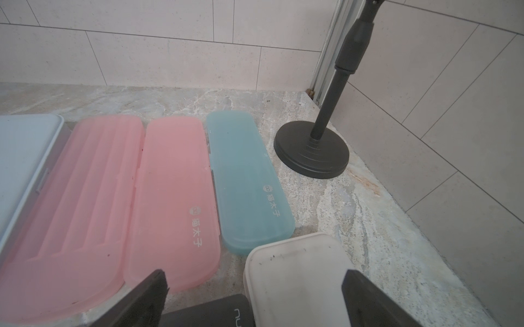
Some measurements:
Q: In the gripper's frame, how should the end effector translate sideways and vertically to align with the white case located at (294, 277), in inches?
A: right: 1.3 inches, then down: 2.2 inches
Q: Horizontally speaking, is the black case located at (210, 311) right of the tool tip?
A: no
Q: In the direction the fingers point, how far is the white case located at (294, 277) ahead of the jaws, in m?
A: 0.039 metres
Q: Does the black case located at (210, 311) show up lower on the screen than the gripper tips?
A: yes
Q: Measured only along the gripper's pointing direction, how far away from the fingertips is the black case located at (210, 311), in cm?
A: 1.0 centimetres
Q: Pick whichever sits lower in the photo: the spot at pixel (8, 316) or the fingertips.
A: the spot at pixel (8, 316)
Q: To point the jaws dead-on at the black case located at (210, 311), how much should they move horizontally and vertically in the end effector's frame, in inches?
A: left: 1.2 inches, then down: 2.0 inches
